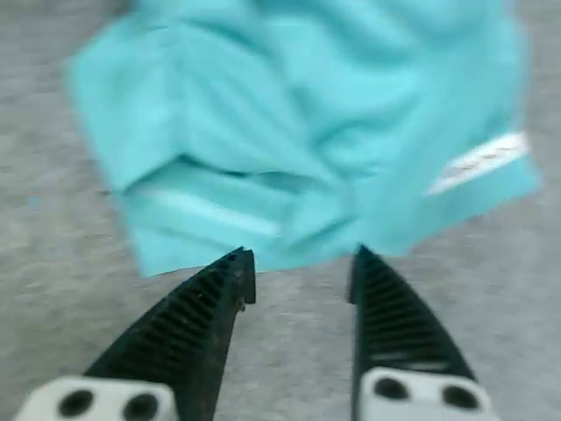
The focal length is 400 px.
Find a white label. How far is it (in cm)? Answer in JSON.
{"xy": [481, 158], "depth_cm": 21.2}
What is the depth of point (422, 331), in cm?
9.3
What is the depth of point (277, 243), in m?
0.209
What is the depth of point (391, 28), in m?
0.177
